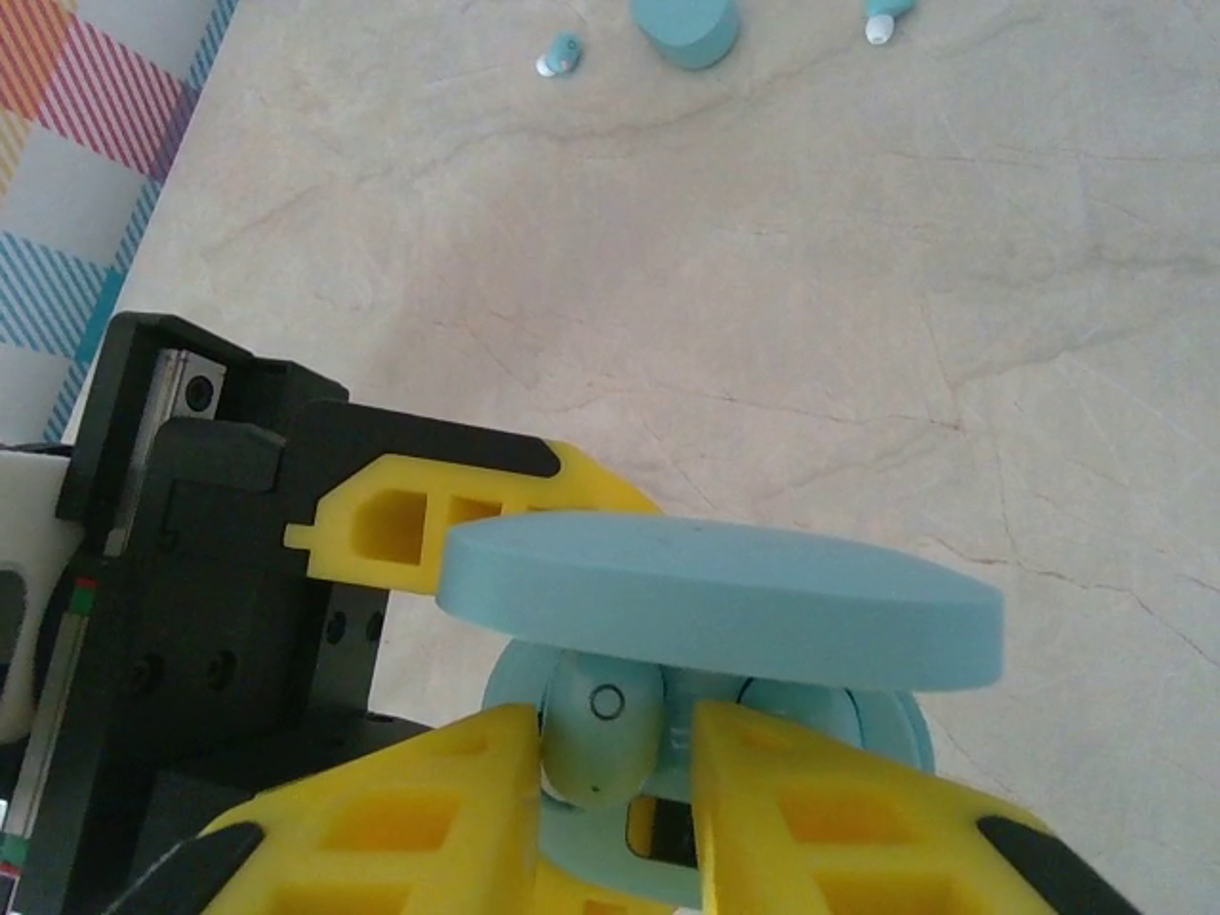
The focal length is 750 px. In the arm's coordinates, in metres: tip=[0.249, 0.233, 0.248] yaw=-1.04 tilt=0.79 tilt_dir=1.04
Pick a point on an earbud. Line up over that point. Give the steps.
Earbud: pixel (603, 706)
Where the gripper would land: (613, 742)
Offset right in the picture ~ -0.001 m
Offset up in the picture ~ 0.004 m
Picture right, in the arm's axes = (cos(yaw), sin(yaw)) = (cos(-1.04), sin(-1.04)) = (0.506, -0.862)
Picture up, in the arm's axes = (-sin(yaw), cos(yaw)) = (0.862, 0.506)
Move = offset right * picture right + offset up * picture up = -0.001 * (0.506, -0.862) + 0.004 * (0.862, 0.506) = (0.003, 0.003) m
New position = tip + move = (0.249, 0.233) + (0.003, 0.003) = (0.252, 0.236) m
Length of the move = sqrt(0.003**2 + 0.003**2) = 0.004 m
Lined up before the move (within 0.02 m)? 0.004 < 0.02, so yes
